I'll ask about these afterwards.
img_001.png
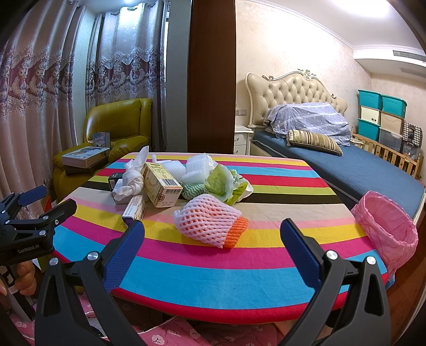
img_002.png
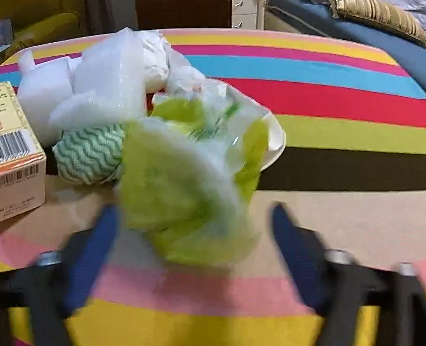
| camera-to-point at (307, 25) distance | 1175 mm |
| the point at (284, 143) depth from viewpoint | 168 mm |
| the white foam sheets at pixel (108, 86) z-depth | 161 mm |
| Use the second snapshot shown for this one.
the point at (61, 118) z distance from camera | 147 mm |
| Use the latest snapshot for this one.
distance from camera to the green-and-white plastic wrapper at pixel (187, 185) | 110 mm |
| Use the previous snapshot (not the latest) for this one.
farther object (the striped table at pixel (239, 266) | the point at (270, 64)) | the point at (270, 64) |
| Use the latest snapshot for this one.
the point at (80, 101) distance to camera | 149 mm |
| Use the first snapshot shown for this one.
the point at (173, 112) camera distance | 1639 mm |
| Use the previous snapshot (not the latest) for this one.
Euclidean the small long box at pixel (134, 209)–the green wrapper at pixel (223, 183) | 186 mm |
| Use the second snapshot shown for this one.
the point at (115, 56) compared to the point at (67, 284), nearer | the point at (67, 284) |
